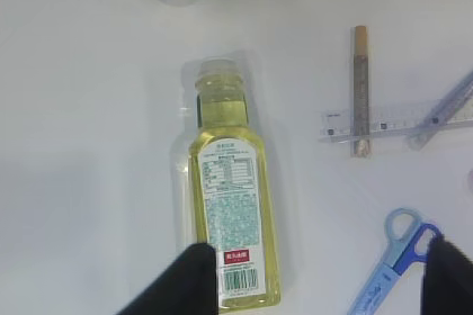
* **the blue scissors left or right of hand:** right
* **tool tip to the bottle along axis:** 28.5 centimeters
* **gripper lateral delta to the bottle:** left: 6.8 centimeters
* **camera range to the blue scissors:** 47.6 centimeters
